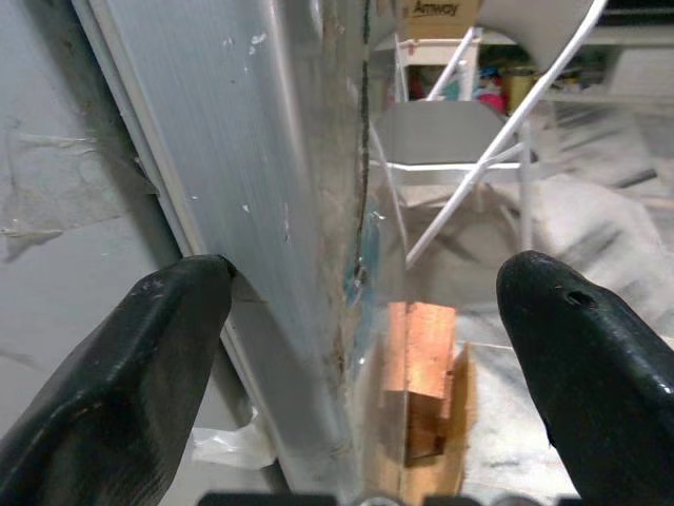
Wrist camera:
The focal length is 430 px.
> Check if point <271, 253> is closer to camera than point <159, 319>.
Nope.
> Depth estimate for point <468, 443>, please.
86 cm.
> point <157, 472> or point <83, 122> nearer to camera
Point <157, 472>.
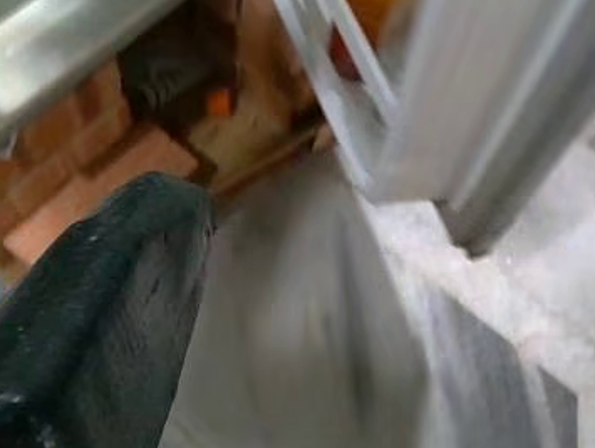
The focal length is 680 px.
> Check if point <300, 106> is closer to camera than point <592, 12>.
Nope.
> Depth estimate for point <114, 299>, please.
7 cm.
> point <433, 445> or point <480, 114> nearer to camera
Point <480, 114>.
